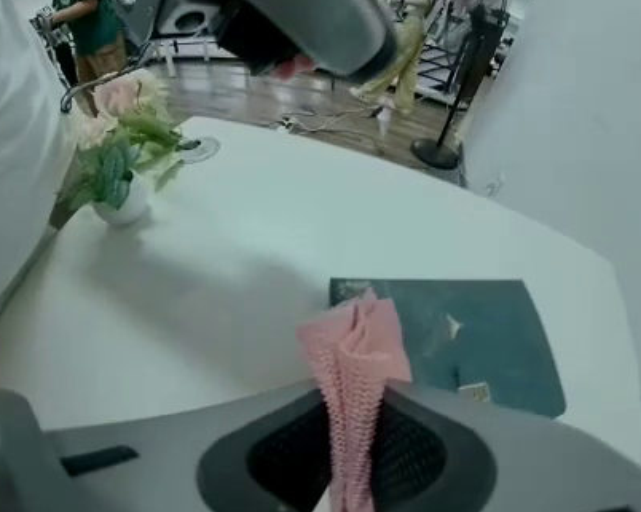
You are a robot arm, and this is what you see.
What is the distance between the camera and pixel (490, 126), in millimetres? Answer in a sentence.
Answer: The distance between the lens and pixel (490, 126) is 1307 mm.
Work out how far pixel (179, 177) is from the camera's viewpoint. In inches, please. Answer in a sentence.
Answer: The depth of pixel (179, 177) is 11.2 in.
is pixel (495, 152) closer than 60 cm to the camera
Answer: no
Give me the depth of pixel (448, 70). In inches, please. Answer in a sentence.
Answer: The estimated depth of pixel (448, 70) from the camera is 92.8 in.
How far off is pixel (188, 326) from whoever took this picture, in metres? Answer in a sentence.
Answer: The z-distance from the camera to pixel (188, 326) is 0.177 m.
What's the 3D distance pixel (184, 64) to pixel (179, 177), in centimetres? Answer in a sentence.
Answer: The real-world distance between pixel (184, 64) and pixel (179, 177) is approximately 461.0 cm.
